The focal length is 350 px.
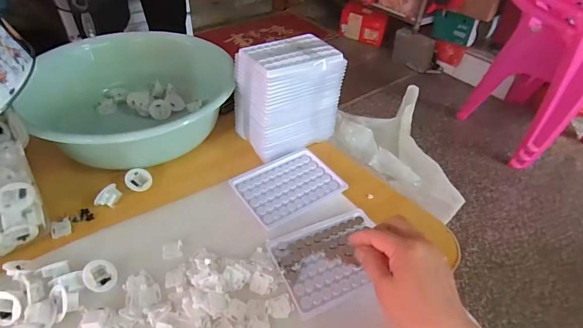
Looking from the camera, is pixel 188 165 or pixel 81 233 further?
pixel 188 165

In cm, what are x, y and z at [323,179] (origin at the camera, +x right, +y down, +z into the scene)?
(4.3, 2.2, 48.2)

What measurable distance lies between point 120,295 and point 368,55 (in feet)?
7.963

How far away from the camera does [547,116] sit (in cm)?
151.2

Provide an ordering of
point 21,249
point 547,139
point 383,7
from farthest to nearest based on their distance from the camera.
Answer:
point 383,7 → point 547,139 → point 21,249

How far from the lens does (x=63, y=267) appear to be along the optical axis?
35.5 cm

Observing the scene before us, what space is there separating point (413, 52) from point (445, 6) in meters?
0.321

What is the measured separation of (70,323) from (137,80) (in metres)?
0.408

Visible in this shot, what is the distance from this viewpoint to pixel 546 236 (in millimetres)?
1379

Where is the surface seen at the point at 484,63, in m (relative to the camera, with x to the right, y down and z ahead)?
(1.161, -0.601, 2.122)

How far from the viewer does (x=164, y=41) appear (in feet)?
1.908

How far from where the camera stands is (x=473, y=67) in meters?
2.187

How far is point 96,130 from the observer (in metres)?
0.526

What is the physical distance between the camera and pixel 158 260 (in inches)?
15.20

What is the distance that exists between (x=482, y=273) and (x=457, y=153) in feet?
2.411

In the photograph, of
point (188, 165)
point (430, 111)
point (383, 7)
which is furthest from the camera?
point (383, 7)

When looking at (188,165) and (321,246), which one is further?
(188,165)

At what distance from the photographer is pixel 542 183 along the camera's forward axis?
5.277ft

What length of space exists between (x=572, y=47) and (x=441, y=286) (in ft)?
5.076

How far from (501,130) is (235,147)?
178.5 cm

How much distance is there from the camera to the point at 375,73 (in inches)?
100.30

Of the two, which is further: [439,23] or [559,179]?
[439,23]

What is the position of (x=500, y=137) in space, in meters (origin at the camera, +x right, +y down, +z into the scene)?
(1.112, -0.144, 1.880)
